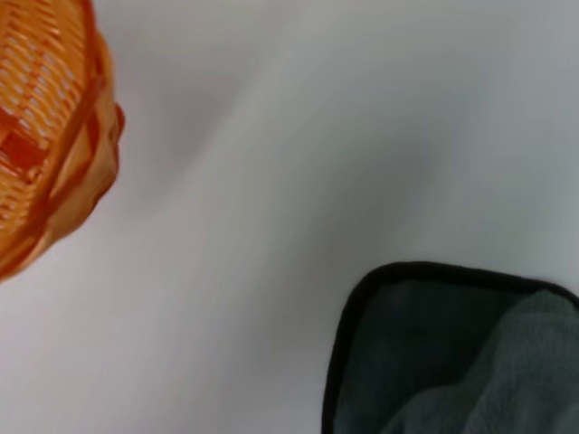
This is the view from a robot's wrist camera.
the spot at pixel (164, 265) distance to camera	11.0 inches
sensor-to-spot at pixel (453, 290) distance	10.0 inches
depth at the spot at pixel (301, 272)	10.6 inches
distance camera to the spot at pixel (564, 193)	10.2 inches
Euclidean the spot at pixel (484, 341)–the spot at pixel (164, 265)	6.0 inches
depth reading for the spot at pixel (58, 283)	11.2 inches
depth to the spot at pixel (484, 341)	9.8 inches
